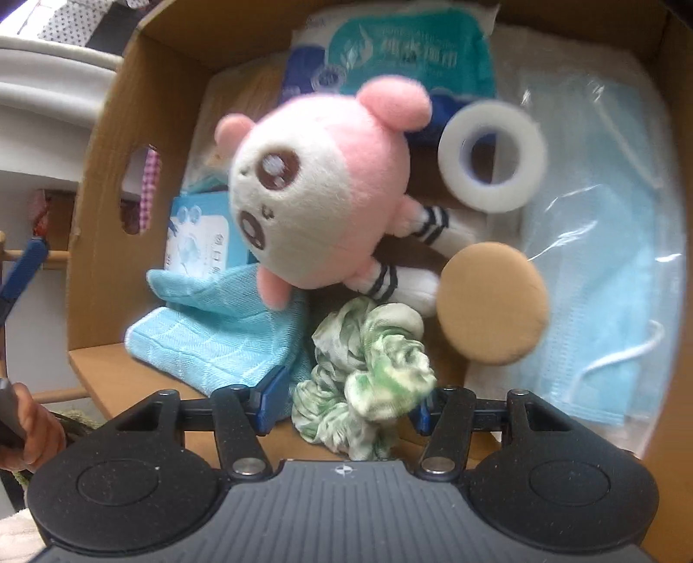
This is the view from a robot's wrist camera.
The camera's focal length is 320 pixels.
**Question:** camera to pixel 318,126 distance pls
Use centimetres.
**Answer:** Depth: 11.2 centimetres.

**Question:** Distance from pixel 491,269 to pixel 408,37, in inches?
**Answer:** About 4.8 inches apart.

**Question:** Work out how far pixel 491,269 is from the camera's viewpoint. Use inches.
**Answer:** Roughly 4.5 inches.

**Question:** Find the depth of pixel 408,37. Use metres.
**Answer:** Close to 0.121 metres.

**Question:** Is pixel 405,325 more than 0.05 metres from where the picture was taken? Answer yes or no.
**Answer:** yes

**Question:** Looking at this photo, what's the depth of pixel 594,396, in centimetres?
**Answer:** I'd estimate 10.2 centimetres.

